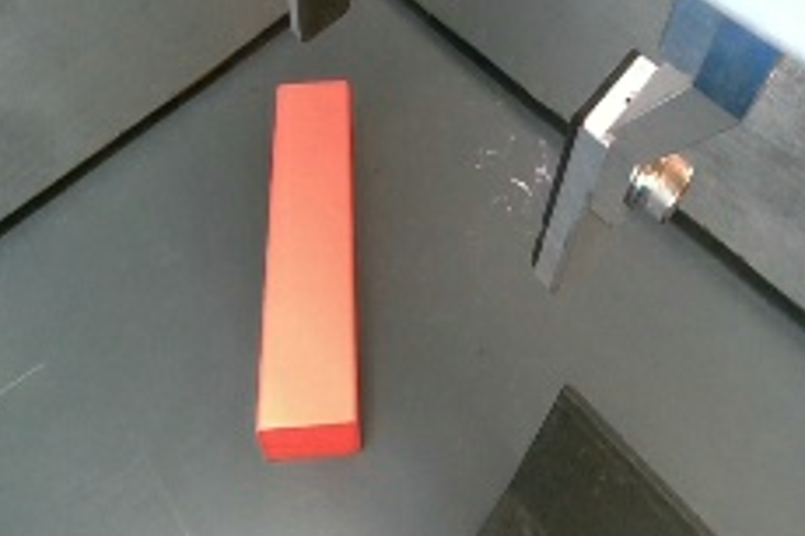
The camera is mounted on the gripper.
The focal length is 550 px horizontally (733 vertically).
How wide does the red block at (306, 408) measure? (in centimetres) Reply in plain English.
The estimated width of the red block at (306, 408) is 3.8 cm.
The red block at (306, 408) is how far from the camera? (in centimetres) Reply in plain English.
The red block at (306, 408) has a depth from the camera of 21.7 cm.
